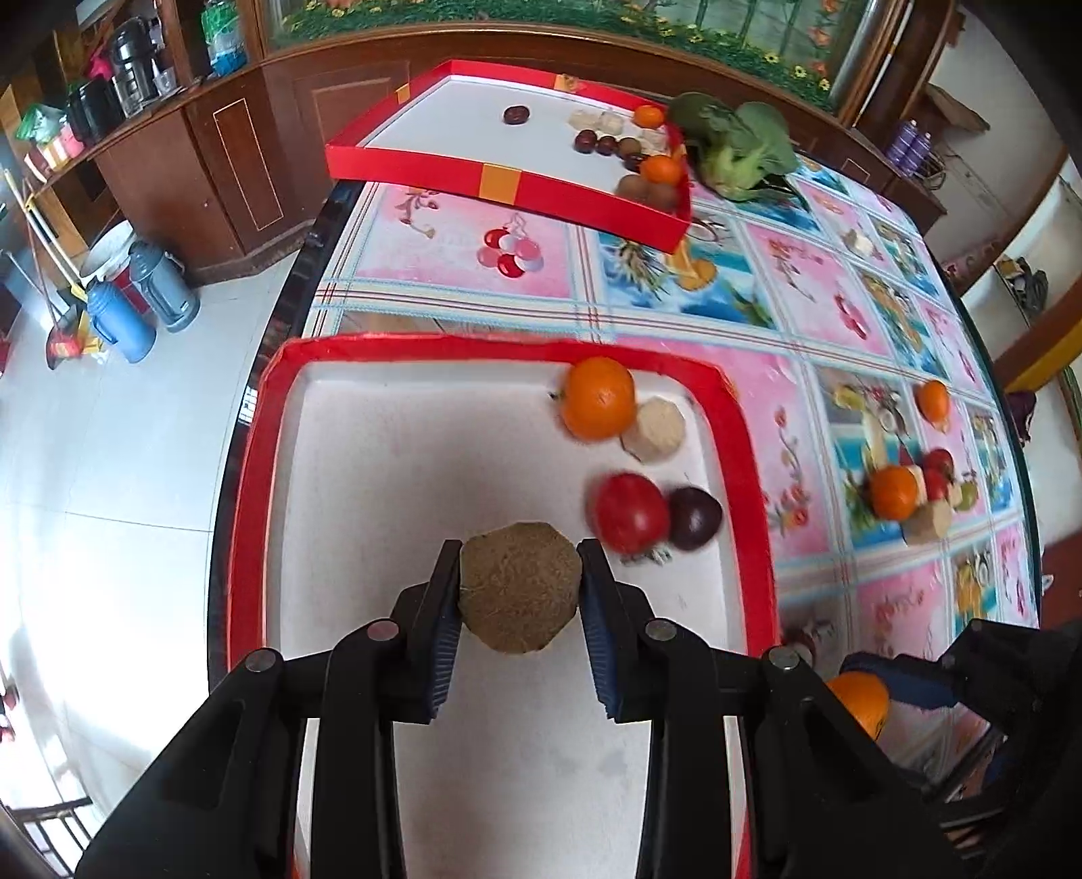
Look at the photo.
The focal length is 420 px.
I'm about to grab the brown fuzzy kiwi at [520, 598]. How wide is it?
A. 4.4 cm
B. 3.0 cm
B
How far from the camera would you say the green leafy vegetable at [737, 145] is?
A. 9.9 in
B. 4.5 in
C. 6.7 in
A
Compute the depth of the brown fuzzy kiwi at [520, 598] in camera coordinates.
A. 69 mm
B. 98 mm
B
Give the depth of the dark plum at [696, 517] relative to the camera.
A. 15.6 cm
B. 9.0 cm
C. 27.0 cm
A
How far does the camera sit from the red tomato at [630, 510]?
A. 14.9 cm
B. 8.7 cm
A
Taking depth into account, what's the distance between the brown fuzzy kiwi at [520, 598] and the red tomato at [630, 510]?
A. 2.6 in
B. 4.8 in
A
